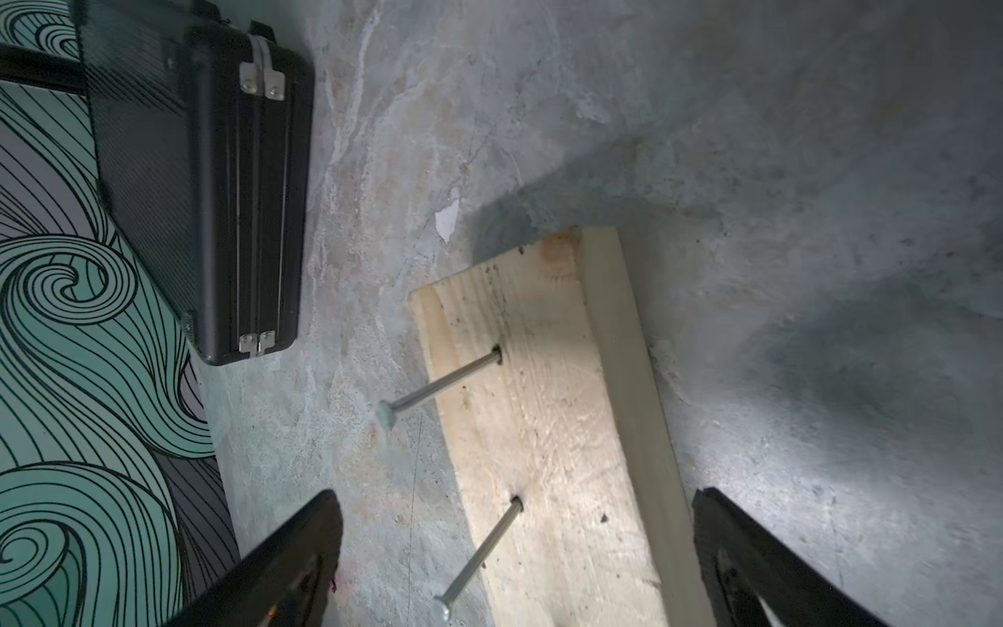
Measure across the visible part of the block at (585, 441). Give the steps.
Actual size ≈ 8.3 cm
Edge pixels: (455, 475), (665, 421)
Apparent size = √((665 − 455)² + (475 − 421)²) = 217 px
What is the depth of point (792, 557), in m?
0.071
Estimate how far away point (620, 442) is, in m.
0.102
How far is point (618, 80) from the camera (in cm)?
12.4
